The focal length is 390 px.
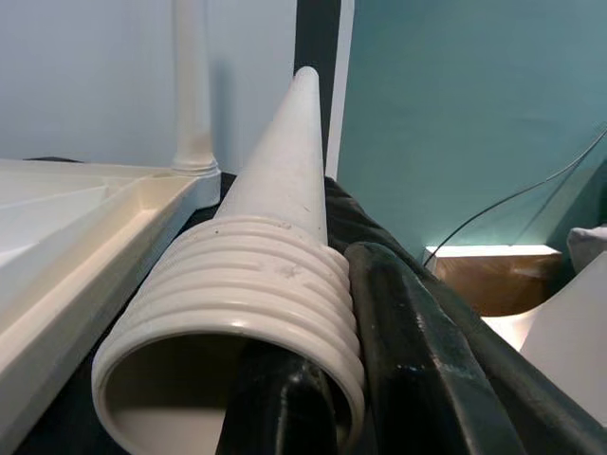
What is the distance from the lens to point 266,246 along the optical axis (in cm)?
7.1

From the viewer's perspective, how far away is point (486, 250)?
2.903 ft

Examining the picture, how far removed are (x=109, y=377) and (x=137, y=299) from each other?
15mm

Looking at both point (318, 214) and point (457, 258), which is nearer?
point (318, 214)

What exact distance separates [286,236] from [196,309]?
2.4 centimetres

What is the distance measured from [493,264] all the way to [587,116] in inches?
15.50

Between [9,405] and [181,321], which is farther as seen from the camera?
[9,405]

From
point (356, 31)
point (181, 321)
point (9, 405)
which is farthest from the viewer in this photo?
point (356, 31)

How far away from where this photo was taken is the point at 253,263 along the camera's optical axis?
66 mm

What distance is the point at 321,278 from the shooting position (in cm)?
7.3

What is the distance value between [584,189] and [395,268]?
107.6 cm

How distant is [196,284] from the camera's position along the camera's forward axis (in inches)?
2.45

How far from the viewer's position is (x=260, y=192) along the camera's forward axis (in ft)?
0.370

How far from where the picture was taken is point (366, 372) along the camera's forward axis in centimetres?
6.3

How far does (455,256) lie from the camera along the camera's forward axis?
853 mm

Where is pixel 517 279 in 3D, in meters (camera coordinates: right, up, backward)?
(0.501, -0.134, -0.895)

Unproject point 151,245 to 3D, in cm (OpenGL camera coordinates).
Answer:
(-8.3, -1.3, -20.6)

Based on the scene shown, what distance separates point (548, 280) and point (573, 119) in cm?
37.3

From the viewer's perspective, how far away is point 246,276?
0.208 feet

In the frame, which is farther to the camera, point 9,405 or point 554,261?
point 554,261

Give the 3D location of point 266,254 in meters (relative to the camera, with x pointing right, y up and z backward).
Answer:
(-0.007, -0.006, -0.071)

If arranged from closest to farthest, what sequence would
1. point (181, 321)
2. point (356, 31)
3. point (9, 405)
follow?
point (181, 321), point (9, 405), point (356, 31)

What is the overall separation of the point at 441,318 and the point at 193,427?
2.11 inches
